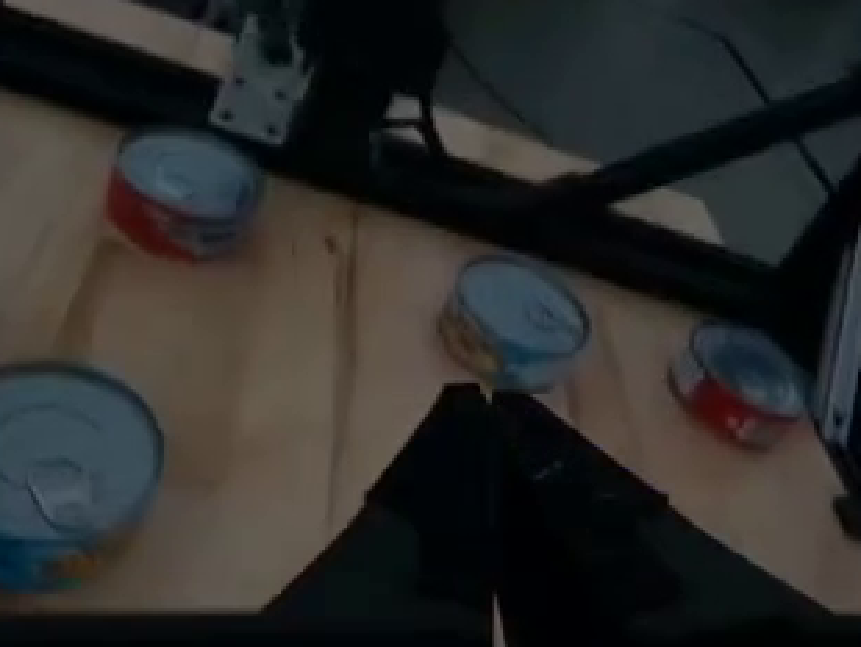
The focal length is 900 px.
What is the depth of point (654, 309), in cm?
65.0
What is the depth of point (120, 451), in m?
0.348
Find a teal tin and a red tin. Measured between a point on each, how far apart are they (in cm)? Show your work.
Teal tin: pixel (40, 476), depth ≈ 32.6 cm
Red tin: pixel (187, 192), depth ≈ 49.4 cm
Difference across the image ≈ 12.0 cm
Depth difference = 49.4 − 32.6 = 16.8 cm
Total distance = √(difference across the image² + depth difference²) = √(12.0² + 16.8²) = 20.6 cm
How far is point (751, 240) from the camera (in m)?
2.757
